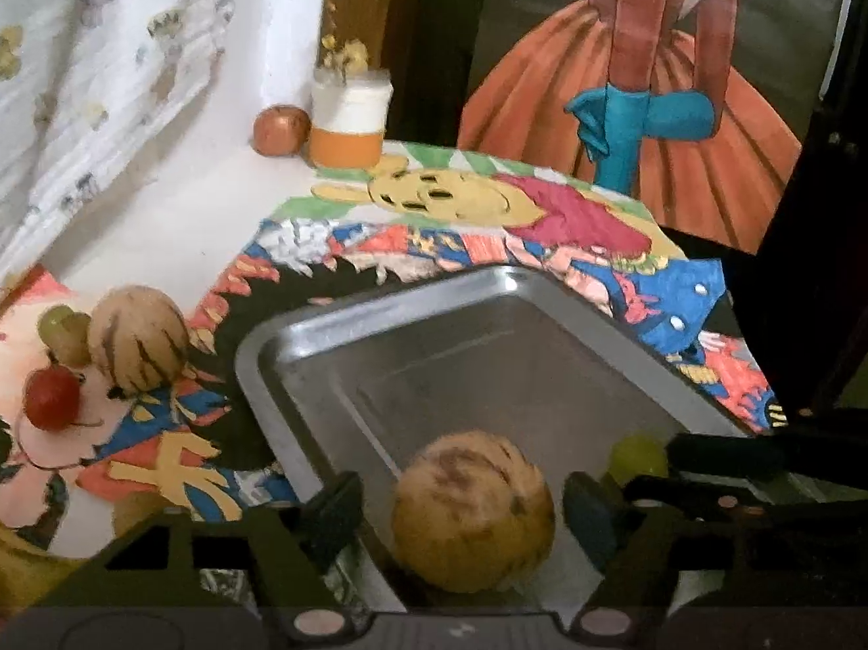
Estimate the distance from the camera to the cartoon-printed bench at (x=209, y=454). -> Estimated at 183 mm.
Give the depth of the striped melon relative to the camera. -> Close to 135 mm.
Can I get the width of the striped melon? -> Best guess: 51 mm.
